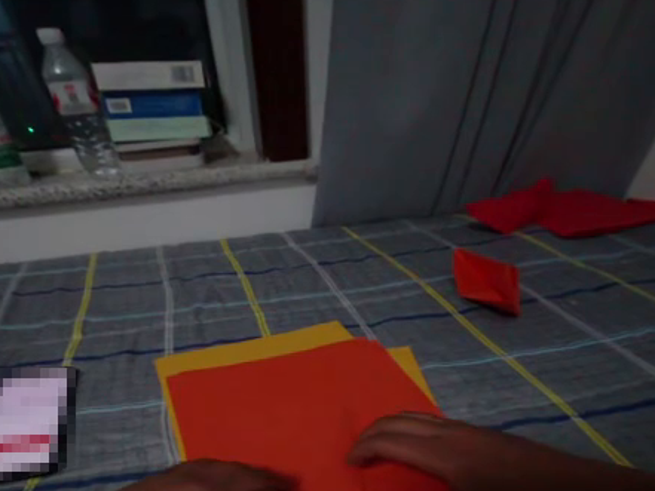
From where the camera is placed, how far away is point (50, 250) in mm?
785

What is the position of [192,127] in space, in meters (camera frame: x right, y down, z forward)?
(-0.210, -0.228, 0.820)

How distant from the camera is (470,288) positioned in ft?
1.960

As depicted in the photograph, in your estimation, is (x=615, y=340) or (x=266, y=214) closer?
(x=615, y=340)

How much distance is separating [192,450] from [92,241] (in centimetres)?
59.1

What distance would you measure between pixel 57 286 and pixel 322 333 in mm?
414

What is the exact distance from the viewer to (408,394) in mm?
403

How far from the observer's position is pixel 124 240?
807 mm

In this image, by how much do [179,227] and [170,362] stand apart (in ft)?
1.389

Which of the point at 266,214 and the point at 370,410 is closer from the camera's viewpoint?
the point at 370,410

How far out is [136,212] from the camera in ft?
2.613

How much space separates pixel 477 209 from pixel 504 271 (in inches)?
10.35

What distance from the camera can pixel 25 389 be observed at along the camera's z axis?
0.403 m

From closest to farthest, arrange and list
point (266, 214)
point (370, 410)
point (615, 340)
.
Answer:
point (370, 410)
point (615, 340)
point (266, 214)

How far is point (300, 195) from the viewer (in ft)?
2.857

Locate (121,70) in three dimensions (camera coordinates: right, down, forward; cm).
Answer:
(-30.1, -32.1, 79.7)

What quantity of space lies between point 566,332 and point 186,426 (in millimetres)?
402

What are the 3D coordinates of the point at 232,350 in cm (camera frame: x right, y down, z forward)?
(-9.9, 14.4, 47.9)

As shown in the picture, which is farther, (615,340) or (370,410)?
(615,340)

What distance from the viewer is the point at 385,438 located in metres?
0.275

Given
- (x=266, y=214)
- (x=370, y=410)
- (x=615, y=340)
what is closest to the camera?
(x=370, y=410)

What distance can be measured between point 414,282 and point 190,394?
359 millimetres

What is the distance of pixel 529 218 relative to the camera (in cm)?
83.7
